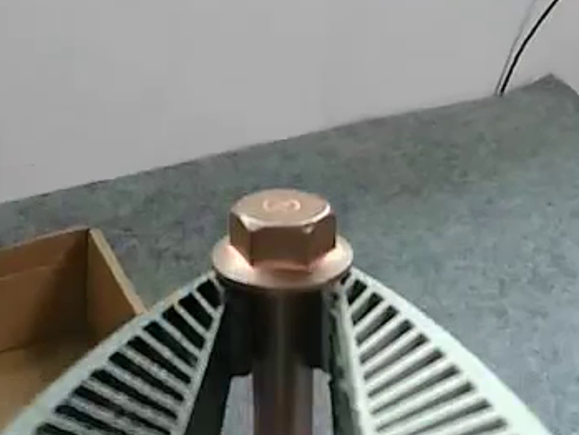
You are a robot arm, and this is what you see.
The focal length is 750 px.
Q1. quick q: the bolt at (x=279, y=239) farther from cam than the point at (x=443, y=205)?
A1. no

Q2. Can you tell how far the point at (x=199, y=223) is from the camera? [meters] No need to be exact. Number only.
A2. 0.49

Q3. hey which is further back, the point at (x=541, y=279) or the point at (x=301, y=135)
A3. point at (x=301, y=135)

